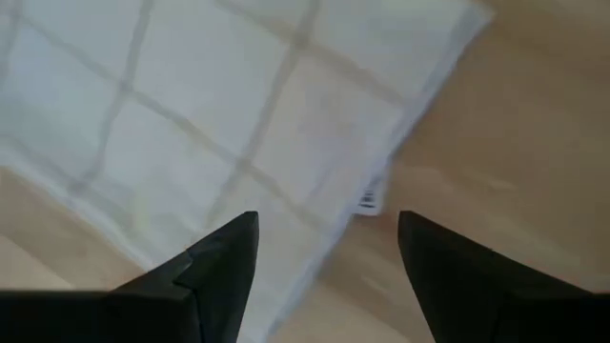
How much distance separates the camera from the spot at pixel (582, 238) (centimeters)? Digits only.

13.4

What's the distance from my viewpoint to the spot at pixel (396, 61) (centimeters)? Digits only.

14.0

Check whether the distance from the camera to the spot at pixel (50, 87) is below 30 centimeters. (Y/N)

Y.

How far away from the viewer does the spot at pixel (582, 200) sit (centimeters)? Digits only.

13.2

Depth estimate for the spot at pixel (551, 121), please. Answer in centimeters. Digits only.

13.0

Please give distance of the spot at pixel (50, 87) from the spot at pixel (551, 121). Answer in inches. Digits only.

10.5

